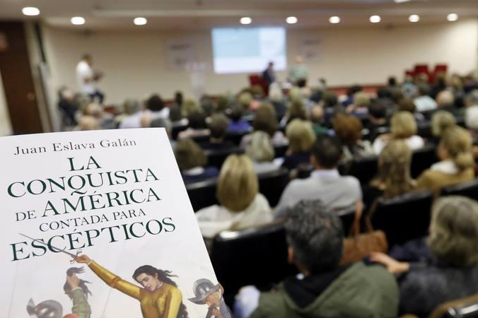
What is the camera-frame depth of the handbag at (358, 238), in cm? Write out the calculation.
Opposite edges: (360, 203), (360, 261)
Physical size across the line of sight ~ 30.4 cm
Size in pixels = 261 - 203 = 58 px
Focal length ~ 360 px
Distance = focal length * physical size / size in pixels = 360 * 30.4 / 58 = 188.7 cm
